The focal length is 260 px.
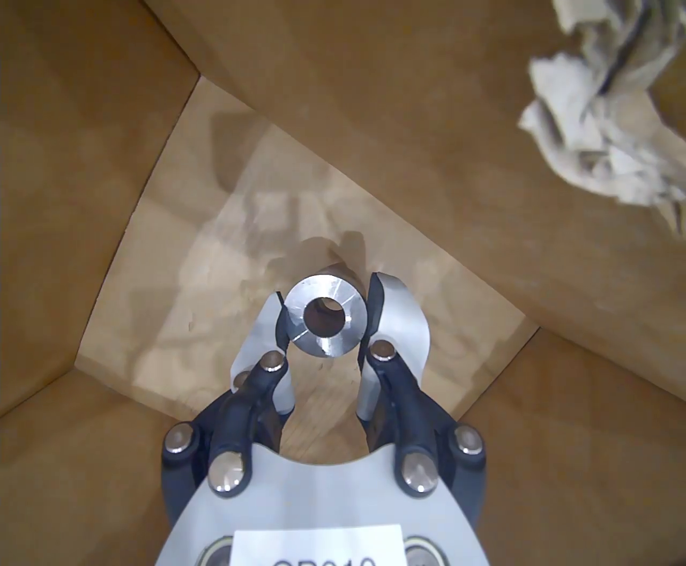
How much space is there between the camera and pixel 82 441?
0.491 feet

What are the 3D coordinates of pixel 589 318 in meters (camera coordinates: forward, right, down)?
(0.115, 0.120, 0.016)

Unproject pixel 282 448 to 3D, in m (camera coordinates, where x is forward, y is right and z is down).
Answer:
(0.215, -0.043, 0.137)

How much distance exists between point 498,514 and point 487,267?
0.161 meters

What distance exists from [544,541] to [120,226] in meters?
0.308

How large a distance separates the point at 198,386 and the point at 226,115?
189 millimetres

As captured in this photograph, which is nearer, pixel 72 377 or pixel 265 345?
pixel 265 345

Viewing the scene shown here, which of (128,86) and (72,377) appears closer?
(128,86)

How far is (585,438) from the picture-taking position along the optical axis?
0.466 ft

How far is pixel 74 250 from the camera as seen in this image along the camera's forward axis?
0.128 metres

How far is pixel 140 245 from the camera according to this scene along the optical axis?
16.7 centimetres

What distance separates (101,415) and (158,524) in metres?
0.081

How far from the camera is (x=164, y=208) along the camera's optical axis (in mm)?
163

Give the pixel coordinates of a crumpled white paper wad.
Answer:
(599, 117)

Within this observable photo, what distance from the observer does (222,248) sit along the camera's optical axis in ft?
0.563

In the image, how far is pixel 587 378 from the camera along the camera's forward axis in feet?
0.517

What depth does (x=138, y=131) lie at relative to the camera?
0.405 feet

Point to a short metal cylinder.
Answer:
[324,315]

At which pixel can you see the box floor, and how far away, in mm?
(177, 301), 179 mm

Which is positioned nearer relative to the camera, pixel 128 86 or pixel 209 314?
pixel 128 86
